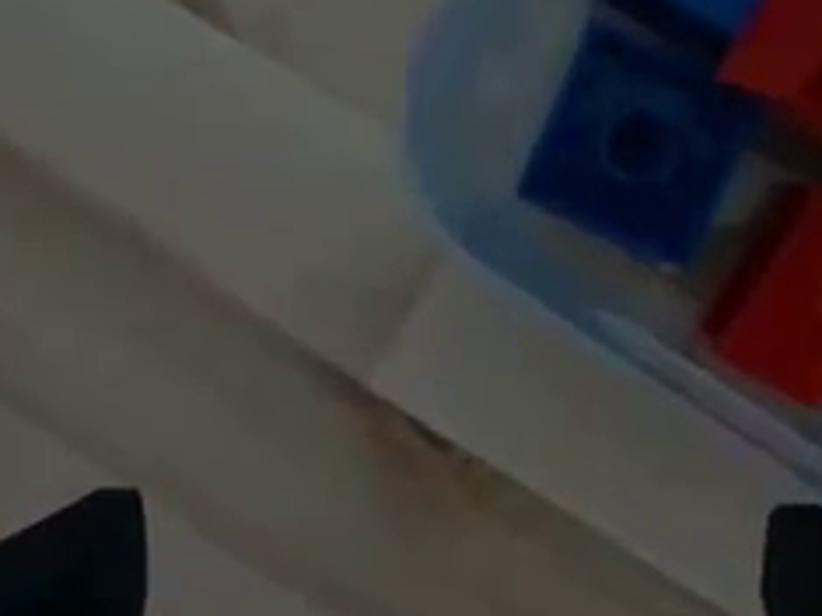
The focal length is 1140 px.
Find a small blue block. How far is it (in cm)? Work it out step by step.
Location: (648, 127)
Edges: (599, 235), (681, 61)
Apparent span = √((681 - 599)² + (235 - 61)²) = 192 px
True span ≈ 3.2 cm
Distance = focal length × true span / apparent span = 1140 × 3.2 / 192 = 19.0 cm
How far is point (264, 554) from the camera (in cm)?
23.7
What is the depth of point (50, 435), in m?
0.242
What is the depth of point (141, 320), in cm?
23.6
